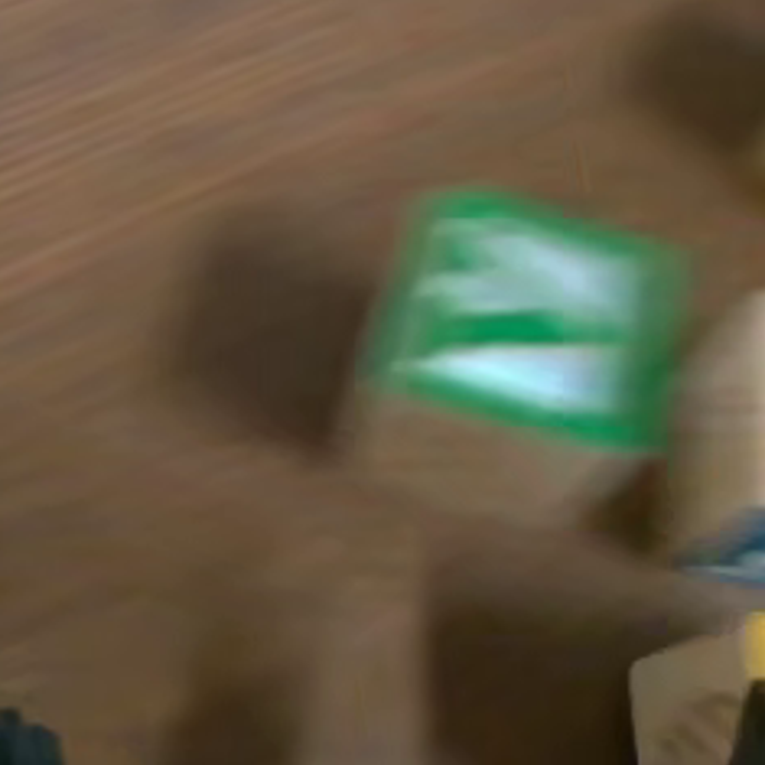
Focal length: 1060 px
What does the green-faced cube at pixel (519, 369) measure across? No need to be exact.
About 3cm
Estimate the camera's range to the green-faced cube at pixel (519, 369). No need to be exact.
About 12cm
